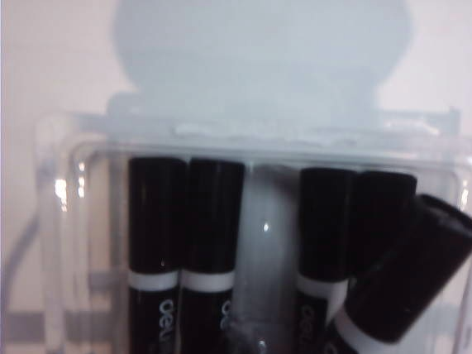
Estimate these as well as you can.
Question: I need the approach-axis distance from the fingertips to the bare white groove located at 266,240.
Answer: In the pointing direction, the distance still to close between the jaws and the bare white groove located at 266,240 is 3 centimetres.

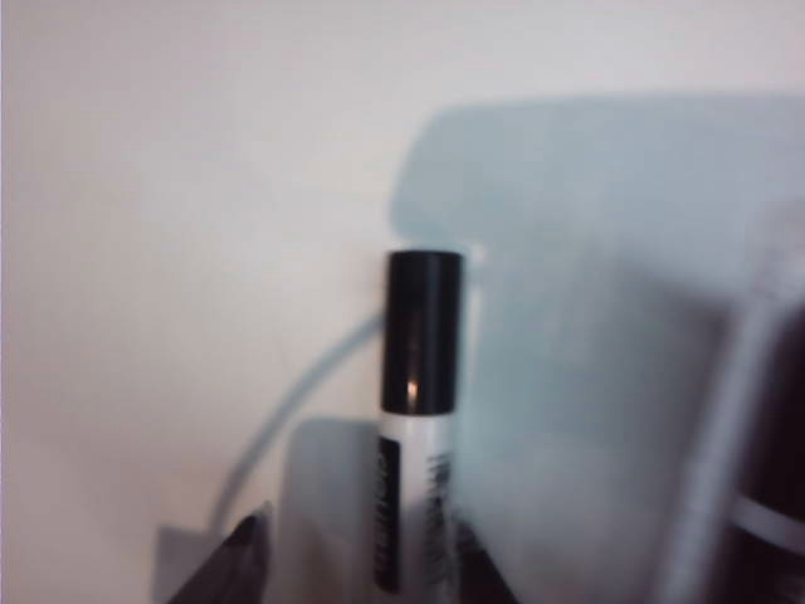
Question: I need the approach-axis distance from the fingertips to the loose marker located at 419,378.
Answer: In the pointing direction, the distance still to close between the jaws and the loose marker located at 419,378 is 2 centimetres.

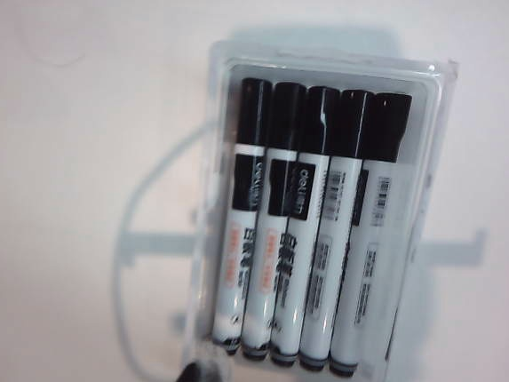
Question: I need the approach-axis distance from the fingertips to the packaging box located at 448,80.
Answer: In the pointing direction, the distance still to close between the jaws and the packaging box located at 448,80 is 14 centimetres.

